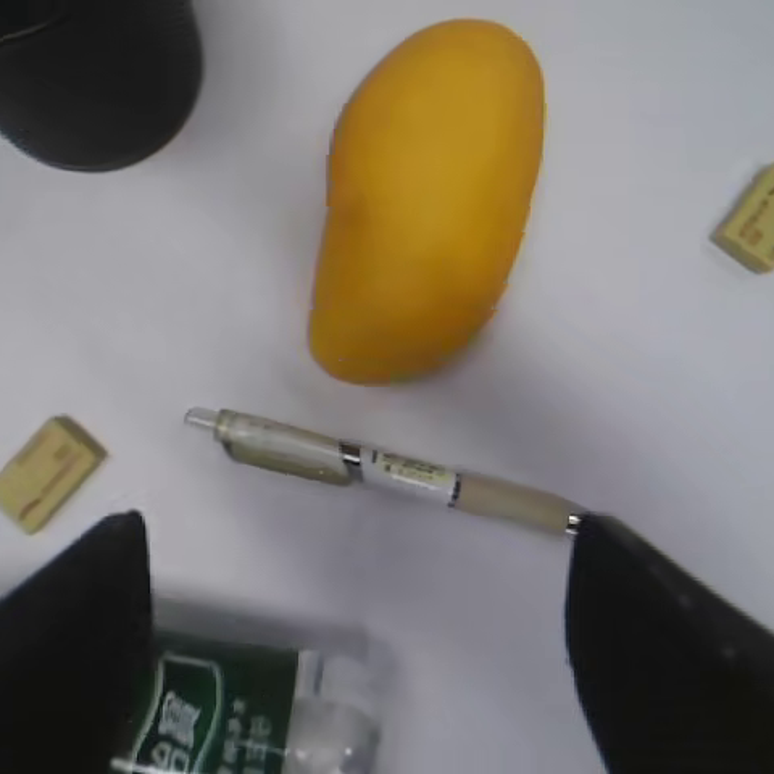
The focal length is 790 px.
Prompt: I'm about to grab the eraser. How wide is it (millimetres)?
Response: 22

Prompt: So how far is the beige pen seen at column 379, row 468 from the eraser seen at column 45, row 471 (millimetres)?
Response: 107

